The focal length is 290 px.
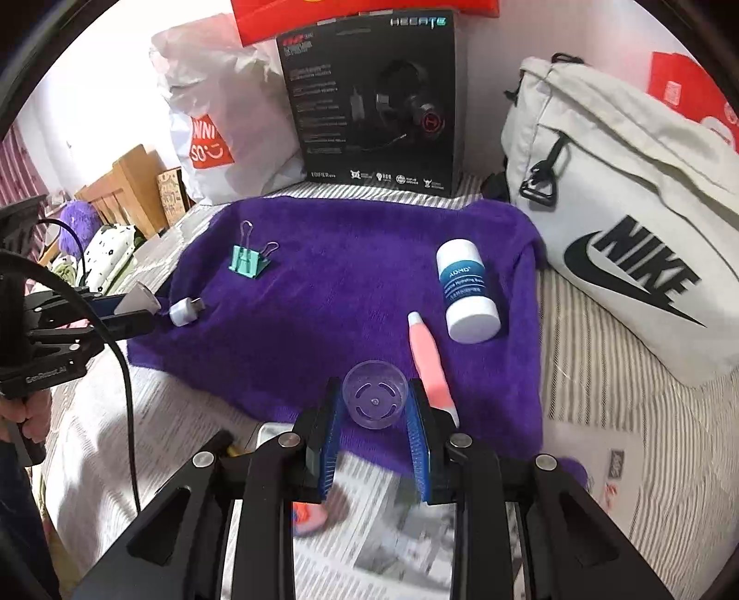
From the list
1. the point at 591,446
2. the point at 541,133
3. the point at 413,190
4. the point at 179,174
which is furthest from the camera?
the point at 179,174

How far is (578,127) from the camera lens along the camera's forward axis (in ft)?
0.47

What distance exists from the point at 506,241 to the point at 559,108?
0.435 ft

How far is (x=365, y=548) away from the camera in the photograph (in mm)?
123

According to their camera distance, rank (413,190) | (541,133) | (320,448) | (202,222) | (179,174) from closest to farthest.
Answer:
(320,448) → (541,133) → (413,190) → (202,222) → (179,174)

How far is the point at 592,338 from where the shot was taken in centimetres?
18.8

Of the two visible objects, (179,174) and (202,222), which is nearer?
(202,222)

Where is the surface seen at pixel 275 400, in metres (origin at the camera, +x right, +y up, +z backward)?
(-0.057, -0.049, -0.149)

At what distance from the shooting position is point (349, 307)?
0.23 m

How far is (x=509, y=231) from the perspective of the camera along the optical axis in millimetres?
219

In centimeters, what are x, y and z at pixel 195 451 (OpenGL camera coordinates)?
(-13.6, -10.3, -16.4)

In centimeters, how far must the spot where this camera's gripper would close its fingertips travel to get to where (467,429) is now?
7.0

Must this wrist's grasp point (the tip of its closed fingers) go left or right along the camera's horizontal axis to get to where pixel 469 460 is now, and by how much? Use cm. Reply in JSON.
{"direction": "right", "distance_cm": 2.5}

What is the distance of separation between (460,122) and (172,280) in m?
0.37

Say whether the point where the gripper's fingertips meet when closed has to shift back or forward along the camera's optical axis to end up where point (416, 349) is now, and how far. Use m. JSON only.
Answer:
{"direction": "forward", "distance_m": 0.057}

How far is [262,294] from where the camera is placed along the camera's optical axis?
24.6 centimetres

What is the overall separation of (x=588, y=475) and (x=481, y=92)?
412 mm

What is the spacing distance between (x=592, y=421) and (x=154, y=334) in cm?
37.8

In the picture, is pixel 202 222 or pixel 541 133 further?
pixel 202 222

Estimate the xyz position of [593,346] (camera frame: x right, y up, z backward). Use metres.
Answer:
(0.180, -0.027, -0.183)

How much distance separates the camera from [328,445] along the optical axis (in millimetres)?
76

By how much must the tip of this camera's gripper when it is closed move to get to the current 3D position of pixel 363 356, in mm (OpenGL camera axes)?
(-10, 7, -69)

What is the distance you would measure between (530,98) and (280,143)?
0.31 m

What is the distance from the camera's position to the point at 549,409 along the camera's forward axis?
0.16 m

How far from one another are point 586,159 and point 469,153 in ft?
0.75

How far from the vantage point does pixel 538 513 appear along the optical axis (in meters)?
0.05

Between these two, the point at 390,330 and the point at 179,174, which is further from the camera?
the point at 179,174
